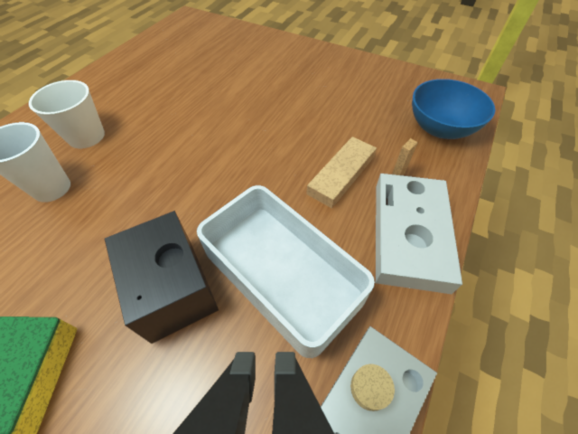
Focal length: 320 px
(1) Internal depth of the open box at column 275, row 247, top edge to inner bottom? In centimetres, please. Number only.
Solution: 4.4
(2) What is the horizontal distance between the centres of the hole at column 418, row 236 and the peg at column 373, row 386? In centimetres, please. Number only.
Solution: 18.2
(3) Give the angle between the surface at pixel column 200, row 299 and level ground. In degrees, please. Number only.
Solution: 90
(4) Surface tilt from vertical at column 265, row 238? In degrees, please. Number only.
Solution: 90
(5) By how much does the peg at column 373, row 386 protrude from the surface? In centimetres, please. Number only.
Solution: 1.6
